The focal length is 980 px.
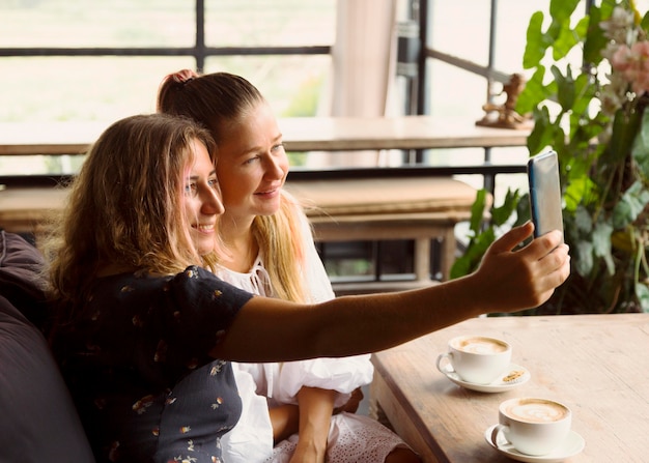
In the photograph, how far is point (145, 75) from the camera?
543cm

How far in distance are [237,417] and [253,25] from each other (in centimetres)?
422

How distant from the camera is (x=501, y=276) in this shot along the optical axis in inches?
46.2

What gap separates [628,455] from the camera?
4.52ft

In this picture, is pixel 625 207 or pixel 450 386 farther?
pixel 625 207

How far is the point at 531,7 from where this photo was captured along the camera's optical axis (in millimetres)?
4102

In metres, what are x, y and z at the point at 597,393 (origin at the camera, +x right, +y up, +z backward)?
(0.45, -0.26, -1.60)

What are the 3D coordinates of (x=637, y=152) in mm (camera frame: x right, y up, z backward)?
(809, 204, -2543)

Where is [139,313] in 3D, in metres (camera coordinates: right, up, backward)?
(-0.25, -0.11, -1.30)

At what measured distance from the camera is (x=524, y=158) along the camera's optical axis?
173 inches

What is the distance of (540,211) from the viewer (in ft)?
4.01

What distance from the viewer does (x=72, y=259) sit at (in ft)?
4.74

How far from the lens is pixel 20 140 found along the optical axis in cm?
368

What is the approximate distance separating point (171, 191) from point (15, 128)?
2780mm

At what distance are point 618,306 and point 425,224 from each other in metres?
1.11

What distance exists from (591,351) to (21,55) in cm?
416

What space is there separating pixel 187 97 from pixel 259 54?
3713 millimetres

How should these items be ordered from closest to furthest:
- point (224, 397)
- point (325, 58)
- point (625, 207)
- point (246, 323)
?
point (246, 323)
point (224, 397)
point (625, 207)
point (325, 58)

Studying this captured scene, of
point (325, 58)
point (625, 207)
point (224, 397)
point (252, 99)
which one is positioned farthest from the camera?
point (325, 58)

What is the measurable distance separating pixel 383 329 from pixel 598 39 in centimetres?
173

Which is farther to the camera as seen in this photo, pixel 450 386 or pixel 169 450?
pixel 450 386

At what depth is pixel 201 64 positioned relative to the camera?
209 inches

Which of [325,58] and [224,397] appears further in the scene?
[325,58]
